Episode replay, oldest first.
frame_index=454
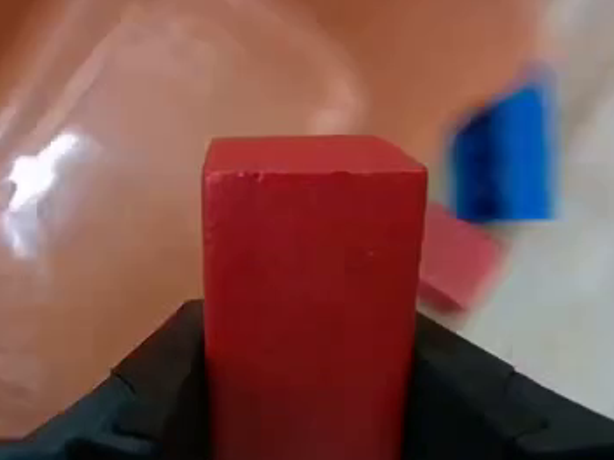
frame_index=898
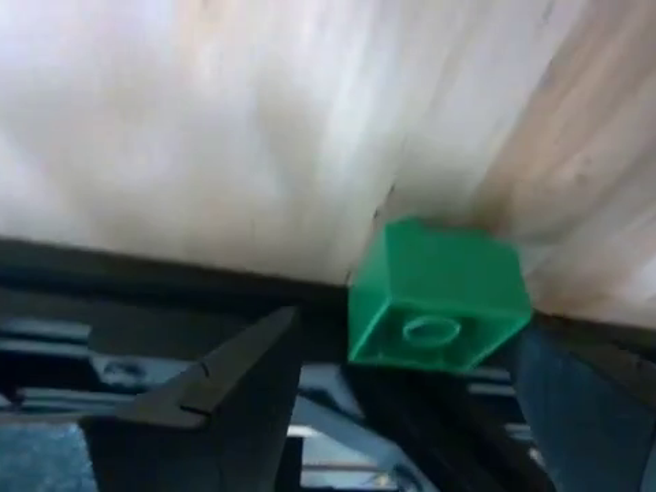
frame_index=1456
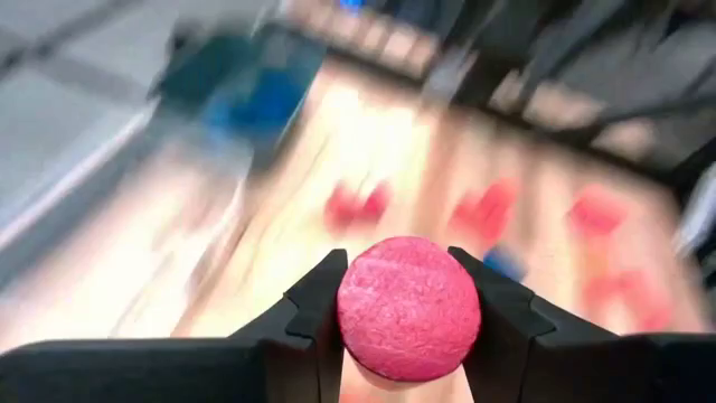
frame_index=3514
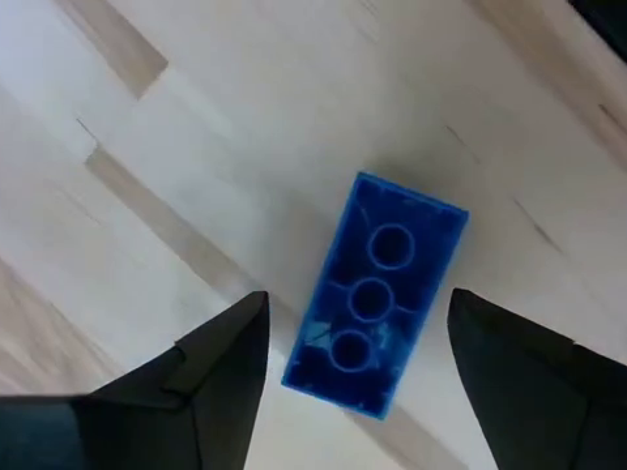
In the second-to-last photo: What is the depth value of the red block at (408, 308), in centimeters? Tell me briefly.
Roughly 7.4 cm from the viewpoint.

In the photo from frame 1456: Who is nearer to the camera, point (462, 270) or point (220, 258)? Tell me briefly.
It looks like point (462, 270) is nearer.

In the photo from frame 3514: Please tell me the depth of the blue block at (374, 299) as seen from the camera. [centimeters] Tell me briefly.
Looks like 11.9 cm.

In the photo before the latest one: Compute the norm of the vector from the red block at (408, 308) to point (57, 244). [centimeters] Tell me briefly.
approx 39.3 cm

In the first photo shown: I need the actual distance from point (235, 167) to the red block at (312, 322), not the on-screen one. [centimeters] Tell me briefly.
I'd say 2.3 cm.

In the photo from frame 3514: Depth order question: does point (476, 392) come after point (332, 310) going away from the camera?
No.

